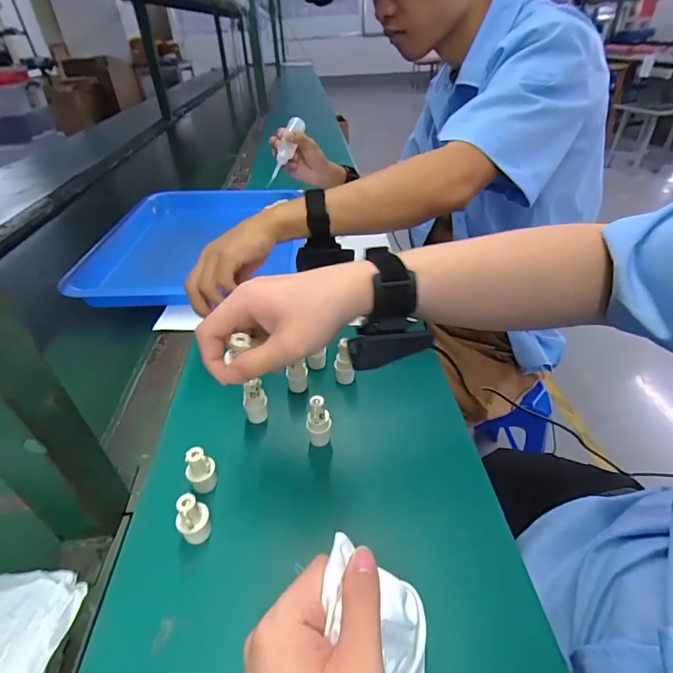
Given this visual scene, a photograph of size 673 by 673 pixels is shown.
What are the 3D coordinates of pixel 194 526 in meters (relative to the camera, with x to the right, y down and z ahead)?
(-0.107, 0.144, 0.302)

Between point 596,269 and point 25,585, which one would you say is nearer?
point 25,585

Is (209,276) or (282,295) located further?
(209,276)

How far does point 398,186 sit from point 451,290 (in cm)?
17.7

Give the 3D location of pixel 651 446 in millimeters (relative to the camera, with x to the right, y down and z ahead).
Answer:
(965, 336, 1226)

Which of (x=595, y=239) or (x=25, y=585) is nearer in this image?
(x=25, y=585)

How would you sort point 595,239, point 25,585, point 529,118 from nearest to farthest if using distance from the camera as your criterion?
point 25,585 → point 595,239 → point 529,118

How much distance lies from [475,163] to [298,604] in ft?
1.47

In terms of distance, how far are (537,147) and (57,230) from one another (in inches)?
47.69

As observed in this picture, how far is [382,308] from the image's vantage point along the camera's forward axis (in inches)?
12.36

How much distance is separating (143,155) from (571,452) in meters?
1.82

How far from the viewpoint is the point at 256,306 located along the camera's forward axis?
11.44 inches

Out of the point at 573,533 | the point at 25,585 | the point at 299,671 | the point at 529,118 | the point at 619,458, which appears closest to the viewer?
the point at 299,671

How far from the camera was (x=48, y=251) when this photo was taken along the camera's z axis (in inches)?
42.55

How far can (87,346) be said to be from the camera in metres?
0.60

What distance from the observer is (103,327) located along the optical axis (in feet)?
2.03

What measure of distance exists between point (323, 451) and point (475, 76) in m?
0.56

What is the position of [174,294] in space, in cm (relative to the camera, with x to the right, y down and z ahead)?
(-22.1, -5.8, 54.8)

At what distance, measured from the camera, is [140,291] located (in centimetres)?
54.4

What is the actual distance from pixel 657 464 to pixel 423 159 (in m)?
1.31

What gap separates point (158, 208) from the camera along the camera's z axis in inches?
33.92

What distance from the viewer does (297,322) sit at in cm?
28.1

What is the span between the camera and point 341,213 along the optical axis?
1.459ft
